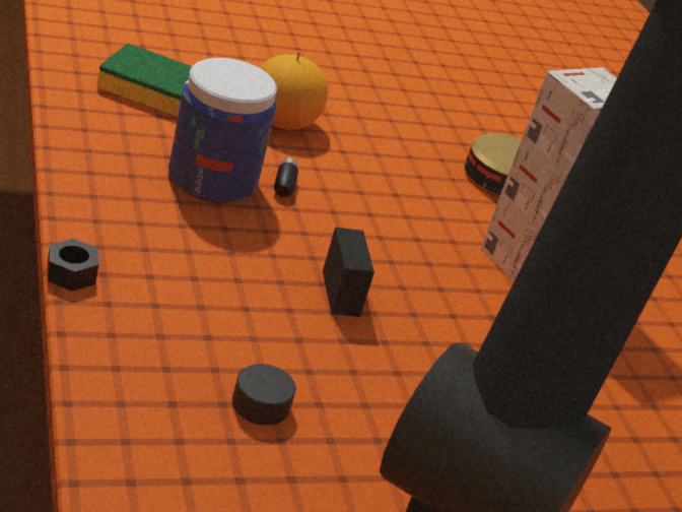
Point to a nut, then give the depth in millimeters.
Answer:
(72, 264), 941 millimeters

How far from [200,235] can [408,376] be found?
0.233 metres

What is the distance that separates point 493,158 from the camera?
1226 millimetres

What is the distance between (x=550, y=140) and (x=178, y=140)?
33.7 centimetres

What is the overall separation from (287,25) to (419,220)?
0.410m

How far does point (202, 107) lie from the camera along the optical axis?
41.15 inches

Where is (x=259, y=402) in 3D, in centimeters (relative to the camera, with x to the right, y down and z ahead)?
(-6.0, 10.7, 86.1)

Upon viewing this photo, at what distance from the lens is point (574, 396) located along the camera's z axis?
578mm

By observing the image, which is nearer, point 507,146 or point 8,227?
point 507,146

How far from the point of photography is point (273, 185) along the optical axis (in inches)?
45.17

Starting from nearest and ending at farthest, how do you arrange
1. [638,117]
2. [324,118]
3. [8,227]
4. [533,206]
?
[638,117], [533,206], [324,118], [8,227]

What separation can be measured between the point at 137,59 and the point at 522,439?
779 mm

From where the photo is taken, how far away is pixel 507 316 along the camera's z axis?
1.922ft

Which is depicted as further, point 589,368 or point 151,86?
point 151,86

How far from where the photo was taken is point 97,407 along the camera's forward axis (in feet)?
2.784

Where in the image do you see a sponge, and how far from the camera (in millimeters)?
(144,78), 1201 millimeters

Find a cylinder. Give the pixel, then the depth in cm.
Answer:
(263,394), 86.8 cm

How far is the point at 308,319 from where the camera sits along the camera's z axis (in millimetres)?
990

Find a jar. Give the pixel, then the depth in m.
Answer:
(222, 130), 1.048 m

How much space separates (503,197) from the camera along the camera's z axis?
3.628ft

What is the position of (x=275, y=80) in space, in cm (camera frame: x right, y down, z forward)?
(-6.6, -17.7, 119.4)
